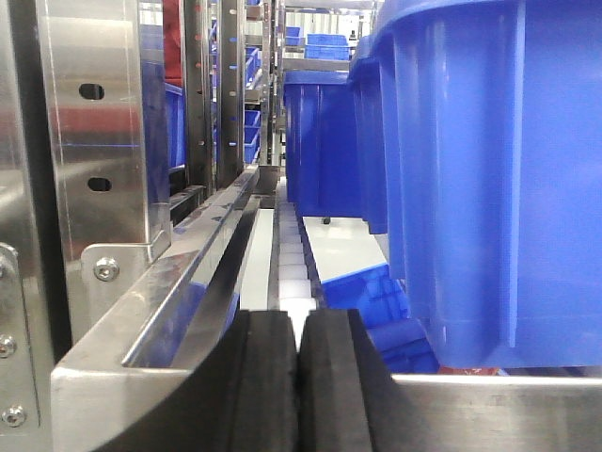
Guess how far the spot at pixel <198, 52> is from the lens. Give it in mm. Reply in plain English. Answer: 854 millimetres or so.
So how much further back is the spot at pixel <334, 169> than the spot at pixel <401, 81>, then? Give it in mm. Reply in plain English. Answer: 335 millimetres.
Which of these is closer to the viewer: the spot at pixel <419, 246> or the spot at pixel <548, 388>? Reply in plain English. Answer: The spot at pixel <548, 388>.
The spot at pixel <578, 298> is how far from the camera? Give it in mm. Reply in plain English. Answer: Approximately 203 millimetres.
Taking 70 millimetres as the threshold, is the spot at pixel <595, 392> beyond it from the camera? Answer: Yes.
